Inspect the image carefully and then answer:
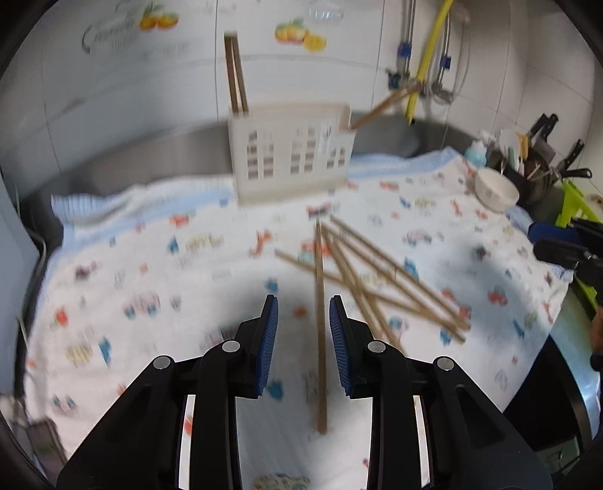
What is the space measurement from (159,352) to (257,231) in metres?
0.193

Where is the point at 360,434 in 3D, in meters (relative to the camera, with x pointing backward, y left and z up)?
(-0.139, -0.047, -0.156)

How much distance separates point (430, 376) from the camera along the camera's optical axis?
6.2cm

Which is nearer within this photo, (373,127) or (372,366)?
(372,366)

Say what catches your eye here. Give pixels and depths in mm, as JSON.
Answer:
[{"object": "cloth", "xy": [151, 264], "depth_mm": 249}, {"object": "holder", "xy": [290, 155], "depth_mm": 310}]

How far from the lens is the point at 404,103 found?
0.466 metres

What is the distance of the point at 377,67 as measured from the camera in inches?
14.77

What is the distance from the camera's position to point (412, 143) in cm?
53.8

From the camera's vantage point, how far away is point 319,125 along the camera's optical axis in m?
0.290

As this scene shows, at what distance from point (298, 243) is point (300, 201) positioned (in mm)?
94

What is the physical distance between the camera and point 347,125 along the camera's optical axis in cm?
34.8

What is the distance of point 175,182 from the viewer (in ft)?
1.096

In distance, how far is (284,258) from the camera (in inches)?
10.77

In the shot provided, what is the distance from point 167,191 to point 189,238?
11.1cm

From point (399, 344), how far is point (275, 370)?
0.120m

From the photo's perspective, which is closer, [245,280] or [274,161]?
[245,280]

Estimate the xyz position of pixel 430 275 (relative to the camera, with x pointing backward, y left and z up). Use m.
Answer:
(-0.267, -0.164, -0.041)

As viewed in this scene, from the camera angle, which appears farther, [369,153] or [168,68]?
[369,153]
